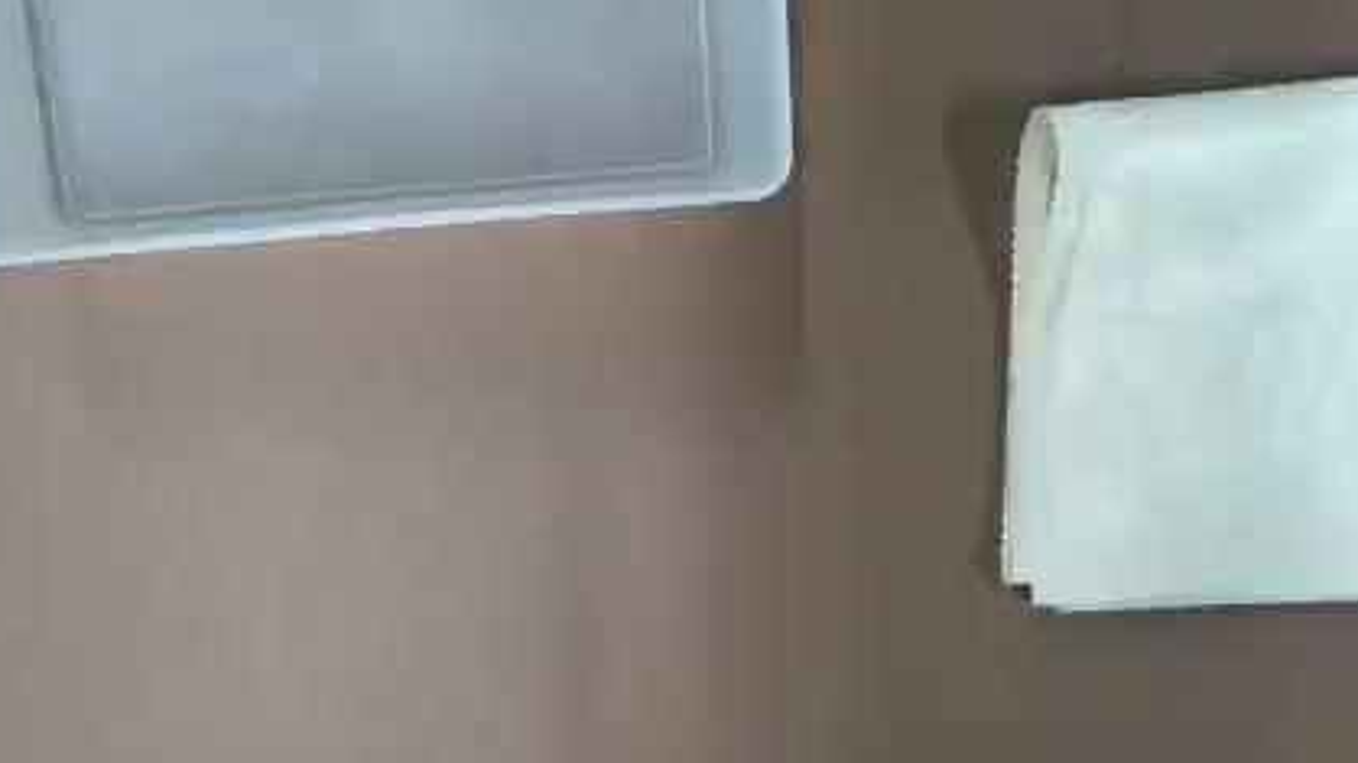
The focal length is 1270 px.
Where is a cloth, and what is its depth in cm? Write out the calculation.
Position in the image: (1288, 297)
Edges: (1284, 89), (1284, 599)
Apparent span = 599 − 89 = 510 px
Actual span ≈ 22.8 cm
Distance = focal length × actual span ÷ apparent span = 1270 × 22.8 ÷ 510 = 56.8 cm
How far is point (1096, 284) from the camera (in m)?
0.56
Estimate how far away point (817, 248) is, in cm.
56.7
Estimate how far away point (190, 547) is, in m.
0.59
